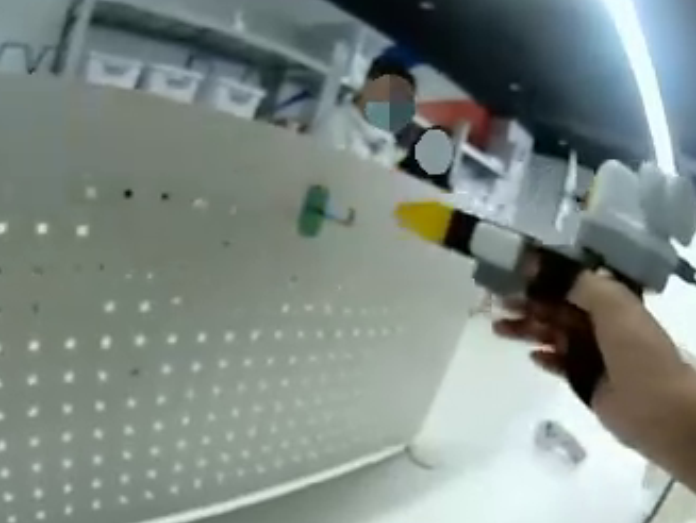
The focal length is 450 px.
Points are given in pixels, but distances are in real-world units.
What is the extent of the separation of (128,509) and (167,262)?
0.23 meters

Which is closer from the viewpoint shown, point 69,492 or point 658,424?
point 658,424

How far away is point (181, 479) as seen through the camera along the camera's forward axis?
1.167ft

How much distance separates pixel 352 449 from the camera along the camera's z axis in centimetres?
54.3

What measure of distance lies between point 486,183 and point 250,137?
4691mm

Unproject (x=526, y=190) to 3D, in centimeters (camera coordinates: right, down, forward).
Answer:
(222.8, -95.9, 531.8)

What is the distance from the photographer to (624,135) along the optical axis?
3.97 meters

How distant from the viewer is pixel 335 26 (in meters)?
2.89

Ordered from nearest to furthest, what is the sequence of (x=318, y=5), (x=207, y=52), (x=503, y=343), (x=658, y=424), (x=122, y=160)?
(x=658, y=424) < (x=122, y=160) < (x=503, y=343) < (x=207, y=52) < (x=318, y=5)

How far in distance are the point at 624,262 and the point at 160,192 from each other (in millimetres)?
283

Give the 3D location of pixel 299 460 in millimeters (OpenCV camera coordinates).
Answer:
(-52, 221, 468)

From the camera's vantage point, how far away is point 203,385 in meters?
0.34

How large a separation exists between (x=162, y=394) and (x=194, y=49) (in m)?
2.81

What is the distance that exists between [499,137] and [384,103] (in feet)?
11.73

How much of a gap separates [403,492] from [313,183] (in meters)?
0.42

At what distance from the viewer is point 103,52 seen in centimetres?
216.3

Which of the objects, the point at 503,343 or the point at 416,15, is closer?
the point at 503,343

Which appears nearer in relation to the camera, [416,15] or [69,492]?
[69,492]

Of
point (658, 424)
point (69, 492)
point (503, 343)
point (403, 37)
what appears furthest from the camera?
point (403, 37)

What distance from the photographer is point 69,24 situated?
2.01 metres

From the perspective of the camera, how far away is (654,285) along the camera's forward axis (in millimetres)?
219

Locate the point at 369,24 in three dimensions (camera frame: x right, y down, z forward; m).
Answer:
(0.251, -2.054, 3.519)

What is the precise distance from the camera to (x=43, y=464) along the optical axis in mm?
252
